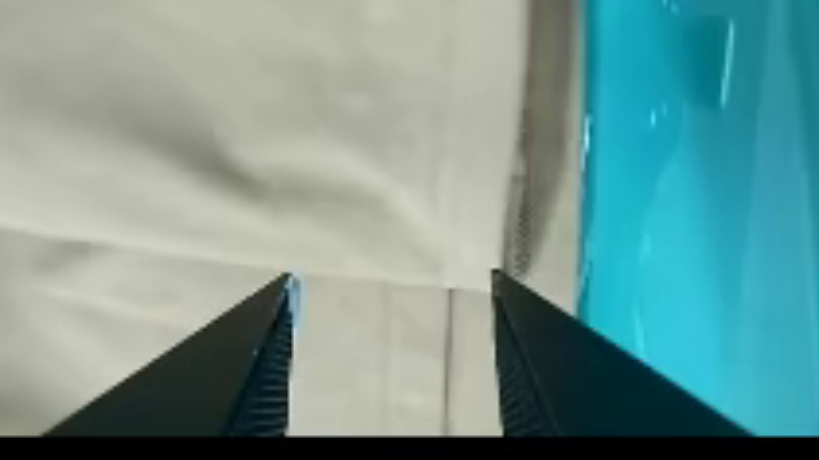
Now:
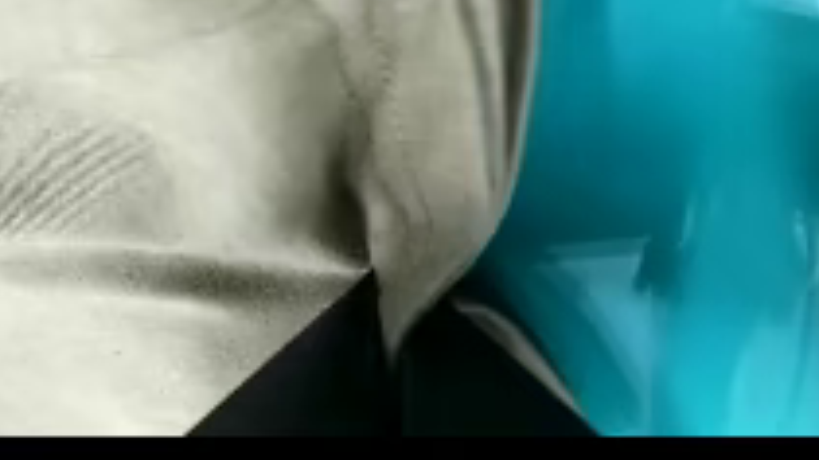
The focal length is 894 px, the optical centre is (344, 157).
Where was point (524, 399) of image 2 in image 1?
on the gripper
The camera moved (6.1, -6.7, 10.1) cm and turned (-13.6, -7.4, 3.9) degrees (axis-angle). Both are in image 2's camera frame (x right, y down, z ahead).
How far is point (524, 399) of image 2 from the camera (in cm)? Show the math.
In image 1: it moves with the camera, so can't triangulate
Depth ≈ 11.2 cm
